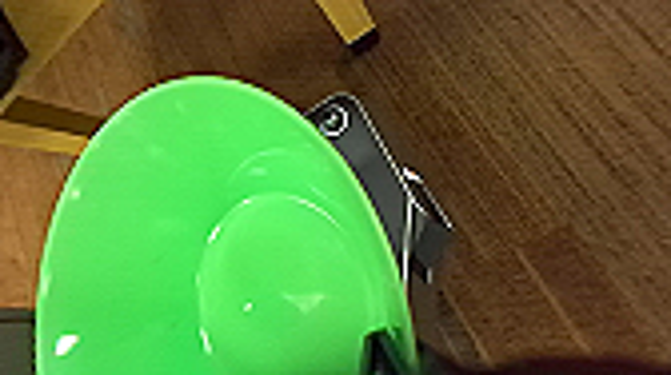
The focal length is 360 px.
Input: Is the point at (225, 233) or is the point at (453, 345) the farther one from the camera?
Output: The point at (453, 345)
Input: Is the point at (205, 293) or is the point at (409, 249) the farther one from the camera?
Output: The point at (409, 249)
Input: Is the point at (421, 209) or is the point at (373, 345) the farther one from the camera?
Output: The point at (421, 209)
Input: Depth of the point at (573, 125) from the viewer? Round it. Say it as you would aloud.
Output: Seventy-four centimetres
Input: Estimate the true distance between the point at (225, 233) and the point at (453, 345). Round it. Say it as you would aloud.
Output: Seventy-eight centimetres
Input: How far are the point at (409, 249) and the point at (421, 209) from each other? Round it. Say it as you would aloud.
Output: Seven centimetres
